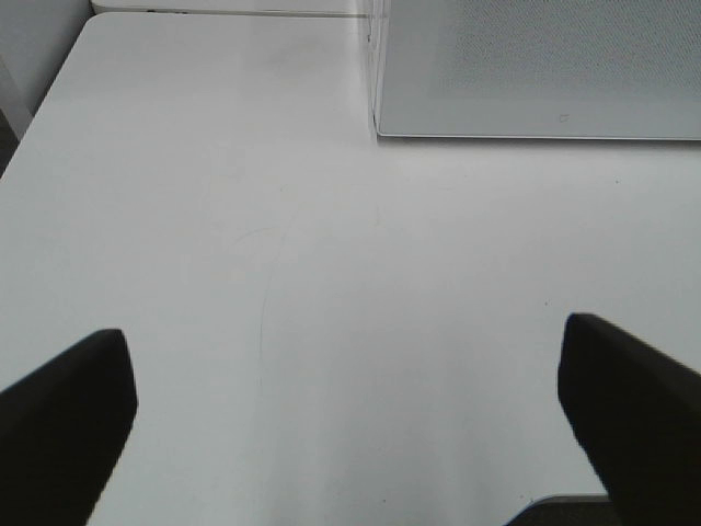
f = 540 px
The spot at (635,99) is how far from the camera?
47.8 cm
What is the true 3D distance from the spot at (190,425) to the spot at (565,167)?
38.4 cm
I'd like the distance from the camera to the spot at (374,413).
35.0 cm
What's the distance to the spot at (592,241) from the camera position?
44.3 cm
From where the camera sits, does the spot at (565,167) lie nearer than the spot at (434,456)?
No
